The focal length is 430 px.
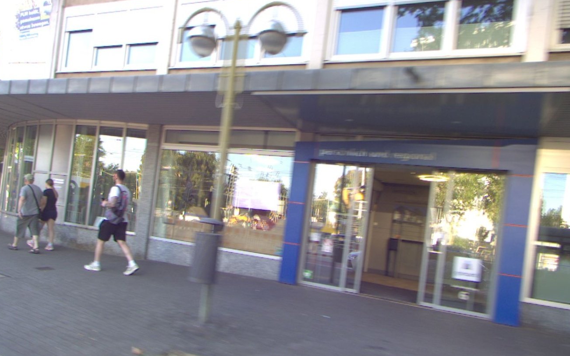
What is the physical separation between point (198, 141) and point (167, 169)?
101 centimetres

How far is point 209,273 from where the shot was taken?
16.5 feet

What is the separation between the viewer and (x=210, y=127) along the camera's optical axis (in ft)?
31.2

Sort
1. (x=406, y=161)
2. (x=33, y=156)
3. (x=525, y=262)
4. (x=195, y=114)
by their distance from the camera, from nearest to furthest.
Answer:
(x=525, y=262) < (x=406, y=161) < (x=195, y=114) < (x=33, y=156)

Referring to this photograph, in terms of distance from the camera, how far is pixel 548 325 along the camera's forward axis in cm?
693

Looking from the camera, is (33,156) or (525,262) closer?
(525,262)

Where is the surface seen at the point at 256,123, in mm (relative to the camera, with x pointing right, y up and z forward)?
(-584, 1018, 8649)

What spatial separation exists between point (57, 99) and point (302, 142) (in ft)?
16.4

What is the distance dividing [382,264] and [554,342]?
22.7 ft

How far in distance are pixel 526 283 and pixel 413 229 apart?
5.89m

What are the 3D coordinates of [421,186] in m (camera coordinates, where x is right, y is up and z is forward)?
(3.99, -0.28, 13.11)

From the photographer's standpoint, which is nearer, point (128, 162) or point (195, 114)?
point (195, 114)

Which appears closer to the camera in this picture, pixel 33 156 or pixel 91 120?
pixel 91 120

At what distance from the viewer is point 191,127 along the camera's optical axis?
9667mm

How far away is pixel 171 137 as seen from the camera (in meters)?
10.3

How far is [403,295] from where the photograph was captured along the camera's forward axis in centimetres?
888

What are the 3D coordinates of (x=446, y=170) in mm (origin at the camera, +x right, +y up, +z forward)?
(2815, 105, 7907)

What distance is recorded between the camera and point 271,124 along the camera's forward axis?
28.3 ft

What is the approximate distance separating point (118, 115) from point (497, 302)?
804 centimetres

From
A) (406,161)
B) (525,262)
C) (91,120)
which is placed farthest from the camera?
(91,120)

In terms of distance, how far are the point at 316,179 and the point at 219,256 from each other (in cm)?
416

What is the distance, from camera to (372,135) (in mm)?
8326

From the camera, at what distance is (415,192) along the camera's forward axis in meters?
13.1
